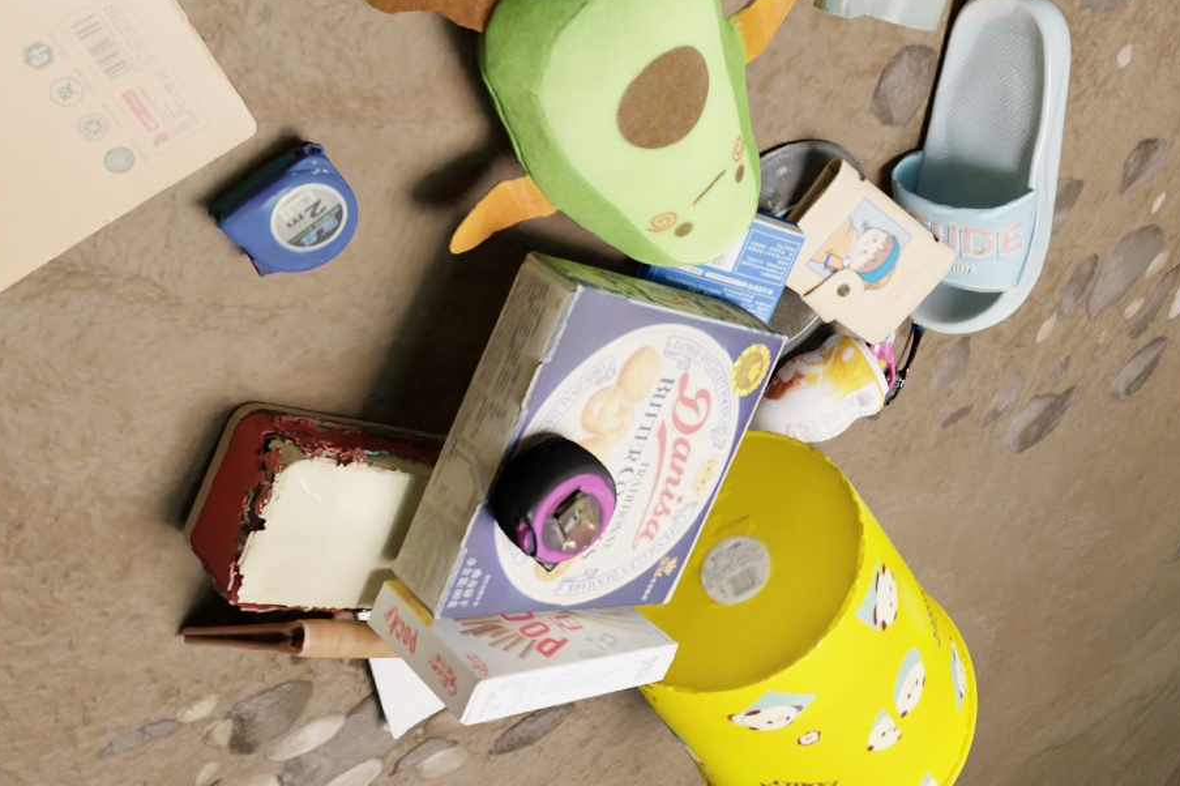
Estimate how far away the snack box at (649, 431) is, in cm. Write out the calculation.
Endpoints: (647, 279), (503, 614)
True span ≈ 19.6 cm
Apparent span = √((647 − 503)² + (614 − 279)²) = 365 px
Focal length ≈ 1200 px
Distance from the camera = focal length × true span / apparent span = 1200 × 19.6 / 365 = 64.4 cm
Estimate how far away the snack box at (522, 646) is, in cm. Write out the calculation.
Endpoints: (368, 622), (675, 658)
True span ≈ 16.5 cm
Apparent span = √((675 − 368)² + (658 − 622)²) = 309 px
Distance from the camera = focal length × true span / apparent span = 1200 × 16.5 / 309 = 64.1 cm
